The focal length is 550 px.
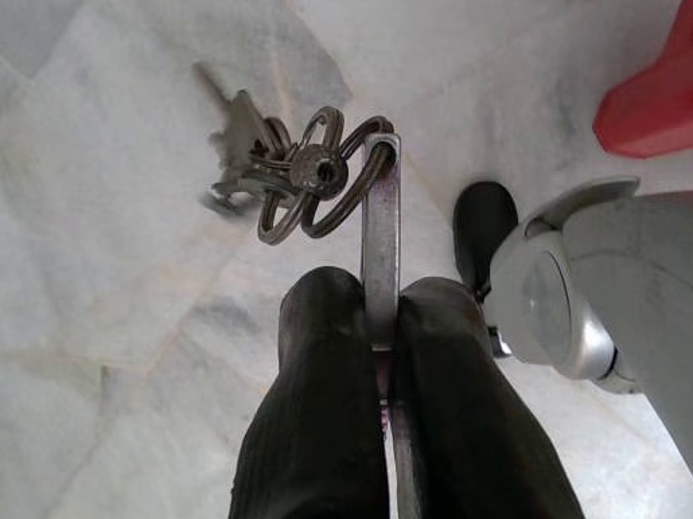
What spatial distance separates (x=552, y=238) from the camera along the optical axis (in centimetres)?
28.6

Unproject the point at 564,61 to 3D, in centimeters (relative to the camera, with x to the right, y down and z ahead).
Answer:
(23.6, -21.5, 59.8)

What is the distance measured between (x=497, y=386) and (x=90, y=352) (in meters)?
0.76

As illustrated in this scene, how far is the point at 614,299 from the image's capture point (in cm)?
21.1

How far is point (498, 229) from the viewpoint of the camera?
58.8cm

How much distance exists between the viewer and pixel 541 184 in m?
0.62

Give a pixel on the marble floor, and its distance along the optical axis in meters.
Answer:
(66,293), 0.716 meters

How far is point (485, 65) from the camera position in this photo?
1.997 feet

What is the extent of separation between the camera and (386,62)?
0.62 m

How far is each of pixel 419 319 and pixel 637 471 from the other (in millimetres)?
694

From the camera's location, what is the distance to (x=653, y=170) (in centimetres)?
59.9

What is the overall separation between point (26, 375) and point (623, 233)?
78.9 centimetres

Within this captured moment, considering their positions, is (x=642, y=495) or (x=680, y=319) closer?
(x=680, y=319)

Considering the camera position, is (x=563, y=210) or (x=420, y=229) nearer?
(x=563, y=210)

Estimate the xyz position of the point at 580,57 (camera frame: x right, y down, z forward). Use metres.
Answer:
(0.252, -0.218, 0.596)

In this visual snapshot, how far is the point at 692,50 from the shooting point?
0.45 meters

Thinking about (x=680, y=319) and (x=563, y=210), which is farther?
(x=563, y=210)

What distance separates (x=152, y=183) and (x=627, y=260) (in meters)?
0.59
